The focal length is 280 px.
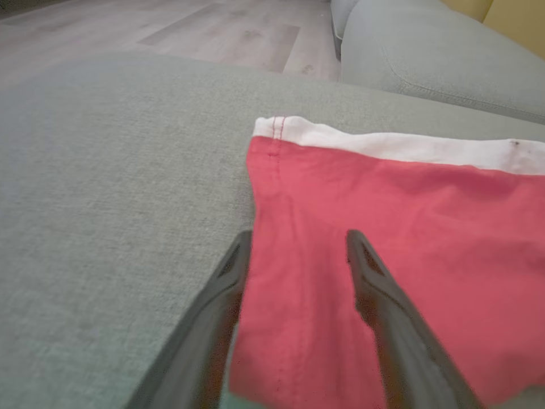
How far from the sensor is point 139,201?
0.15 m

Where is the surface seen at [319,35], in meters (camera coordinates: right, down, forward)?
(0.321, -1.155, 1.912)

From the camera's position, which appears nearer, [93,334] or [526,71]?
[93,334]

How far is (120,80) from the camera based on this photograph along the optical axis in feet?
0.87

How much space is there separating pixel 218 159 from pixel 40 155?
10.8 cm

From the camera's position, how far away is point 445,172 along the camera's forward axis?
16.6cm

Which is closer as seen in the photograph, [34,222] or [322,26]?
[34,222]

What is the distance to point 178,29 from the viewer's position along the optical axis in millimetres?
1618

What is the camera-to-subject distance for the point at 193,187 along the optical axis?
163 mm

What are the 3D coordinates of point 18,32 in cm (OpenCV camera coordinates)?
(-118.4, -80.5, 135.9)

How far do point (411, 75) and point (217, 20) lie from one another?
1.76 metres

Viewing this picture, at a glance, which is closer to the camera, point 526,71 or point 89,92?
point 89,92

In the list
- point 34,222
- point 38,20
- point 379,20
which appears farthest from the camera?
point 38,20

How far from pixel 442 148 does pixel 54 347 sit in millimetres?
235

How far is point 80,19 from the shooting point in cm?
157.0

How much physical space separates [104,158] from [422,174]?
0.20 metres

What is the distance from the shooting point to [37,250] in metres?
0.13

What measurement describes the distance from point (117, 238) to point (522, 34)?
1.43 metres

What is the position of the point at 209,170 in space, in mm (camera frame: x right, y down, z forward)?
(-38, -20, 174)

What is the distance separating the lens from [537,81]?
0.51 m

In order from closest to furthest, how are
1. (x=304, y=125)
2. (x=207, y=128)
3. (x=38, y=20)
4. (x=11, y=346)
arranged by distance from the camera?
(x=11, y=346), (x=304, y=125), (x=207, y=128), (x=38, y=20)

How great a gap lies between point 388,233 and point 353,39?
1082mm

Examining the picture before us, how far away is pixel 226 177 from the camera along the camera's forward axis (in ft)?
0.56
